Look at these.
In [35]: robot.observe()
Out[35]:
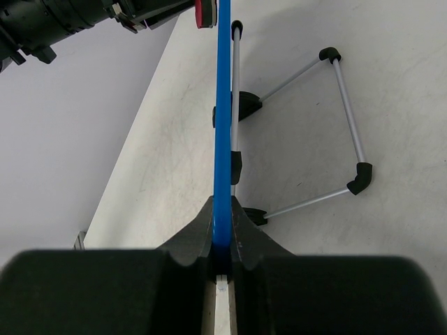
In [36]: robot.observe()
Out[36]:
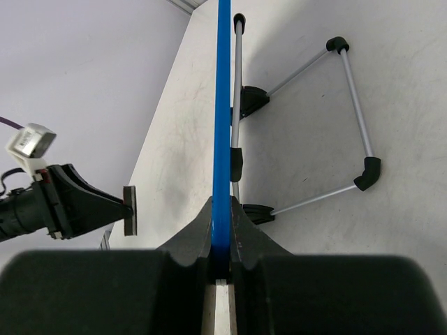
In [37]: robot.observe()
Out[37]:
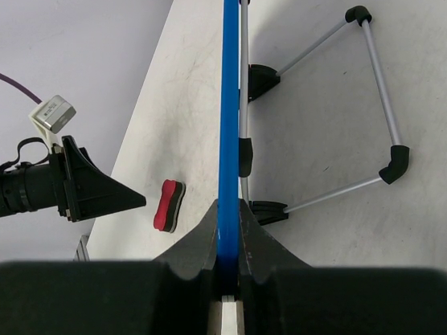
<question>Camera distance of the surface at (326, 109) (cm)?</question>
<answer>I'd say 26.8 cm.</answer>
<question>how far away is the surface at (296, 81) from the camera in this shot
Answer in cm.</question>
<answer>The camera is 31.0 cm from the surface at (296, 81).</answer>
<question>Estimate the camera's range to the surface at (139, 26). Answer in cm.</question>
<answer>Roughly 77.2 cm from the viewpoint.</answer>
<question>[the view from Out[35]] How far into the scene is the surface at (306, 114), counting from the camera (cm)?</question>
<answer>Roughly 27.9 cm from the viewpoint.</answer>
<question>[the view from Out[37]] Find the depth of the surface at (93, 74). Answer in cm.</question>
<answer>It's roughly 75.0 cm from the lens.</answer>
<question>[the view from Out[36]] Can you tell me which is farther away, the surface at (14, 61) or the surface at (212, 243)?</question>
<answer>The surface at (14, 61) is further.</answer>
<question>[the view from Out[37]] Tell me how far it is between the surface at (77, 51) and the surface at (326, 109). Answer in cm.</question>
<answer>Close to 65.6 cm.</answer>
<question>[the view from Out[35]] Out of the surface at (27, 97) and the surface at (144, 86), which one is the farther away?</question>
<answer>It would be the surface at (144, 86).</answer>
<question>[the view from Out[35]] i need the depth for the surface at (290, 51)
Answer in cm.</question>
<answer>That's 33.1 cm.</answer>
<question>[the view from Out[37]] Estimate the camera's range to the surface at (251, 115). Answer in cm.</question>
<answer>It's about 35.7 cm away.</answer>
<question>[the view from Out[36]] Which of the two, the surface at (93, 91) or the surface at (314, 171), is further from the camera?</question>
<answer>the surface at (93, 91)</answer>
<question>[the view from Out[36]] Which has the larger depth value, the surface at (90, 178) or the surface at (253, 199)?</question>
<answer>That would be the surface at (90, 178).</answer>
